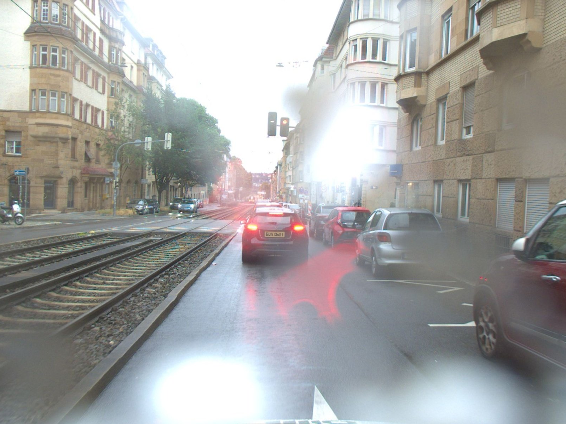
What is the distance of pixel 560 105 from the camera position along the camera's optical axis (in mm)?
13644

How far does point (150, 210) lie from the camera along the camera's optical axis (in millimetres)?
59892

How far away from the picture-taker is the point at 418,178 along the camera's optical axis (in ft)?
85.0

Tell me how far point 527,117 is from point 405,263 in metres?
6.42

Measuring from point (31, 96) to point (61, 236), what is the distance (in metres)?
27.6

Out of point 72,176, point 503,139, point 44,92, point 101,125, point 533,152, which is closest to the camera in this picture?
point 533,152

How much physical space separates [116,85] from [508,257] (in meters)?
57.4

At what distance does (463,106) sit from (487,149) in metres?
3.09

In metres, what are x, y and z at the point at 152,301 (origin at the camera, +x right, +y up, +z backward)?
(-1.93, -1.27, -8.49)

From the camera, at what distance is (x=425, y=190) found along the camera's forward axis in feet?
81.6

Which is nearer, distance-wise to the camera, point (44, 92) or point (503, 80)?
point (503, 80)

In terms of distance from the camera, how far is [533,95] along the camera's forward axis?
1523cm

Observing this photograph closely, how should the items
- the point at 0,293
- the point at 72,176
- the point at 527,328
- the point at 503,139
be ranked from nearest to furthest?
the point at 527,328, the point at 0,293, the point at 503,139, the point at 72,176

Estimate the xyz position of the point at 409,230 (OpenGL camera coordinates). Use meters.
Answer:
(2.74, -0.39, -12.38)

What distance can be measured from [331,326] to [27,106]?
142ft

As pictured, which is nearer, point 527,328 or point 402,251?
point 527,328

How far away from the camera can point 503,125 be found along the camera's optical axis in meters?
17.2

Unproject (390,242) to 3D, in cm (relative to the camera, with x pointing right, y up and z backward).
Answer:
(233, -64, -1245)

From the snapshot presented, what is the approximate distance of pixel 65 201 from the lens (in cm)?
4611

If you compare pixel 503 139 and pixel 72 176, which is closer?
pixel 503 139

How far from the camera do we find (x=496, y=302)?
5890 millimetres

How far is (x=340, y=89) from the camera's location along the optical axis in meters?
55.0

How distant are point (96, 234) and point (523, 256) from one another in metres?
20.1
